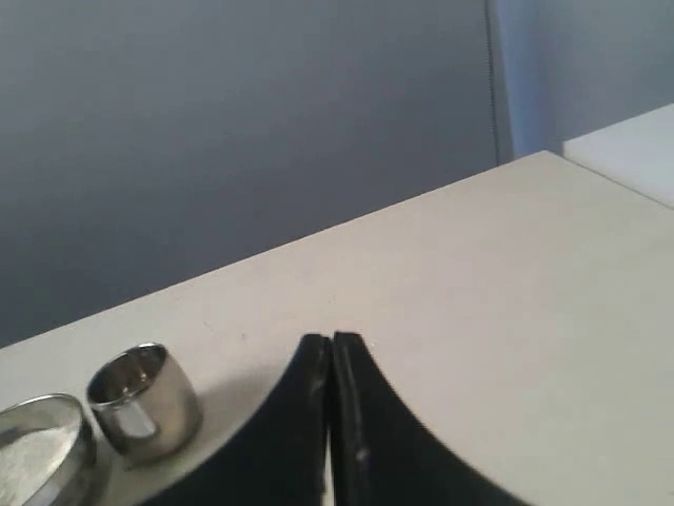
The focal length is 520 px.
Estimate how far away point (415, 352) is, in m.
0.435
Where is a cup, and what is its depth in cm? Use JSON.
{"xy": [145, 403], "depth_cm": 40.1}
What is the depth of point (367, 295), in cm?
52.6
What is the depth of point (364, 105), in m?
0.901
